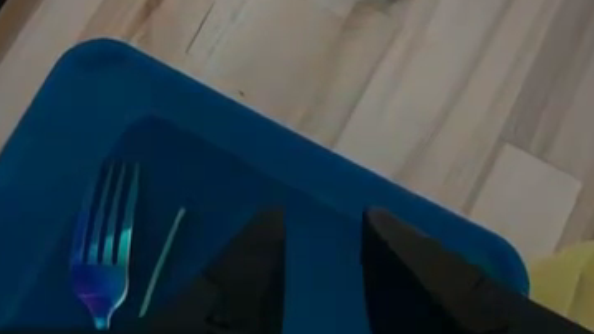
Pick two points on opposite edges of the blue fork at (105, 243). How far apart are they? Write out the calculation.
Physical size ≈ 2.5 cm
Edge pixels: (75, 240), (131, 246)
Apparent size = √((131 − 75)² + (246 − 240)²) = 56 px
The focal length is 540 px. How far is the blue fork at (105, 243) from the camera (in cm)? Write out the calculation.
Distance from the camera = focal length × physical size ÷ apparent size = 540 × 2.5 ÷ 56 = 24.1 cm
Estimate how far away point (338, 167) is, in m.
0.189
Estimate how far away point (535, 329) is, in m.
0.061
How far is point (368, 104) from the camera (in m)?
0.261
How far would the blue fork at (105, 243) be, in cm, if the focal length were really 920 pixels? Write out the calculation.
Distance from the camera = focal length × physical size ÷ apparent size = 920 × 2.5 ÷ 56 = 41.1 cm
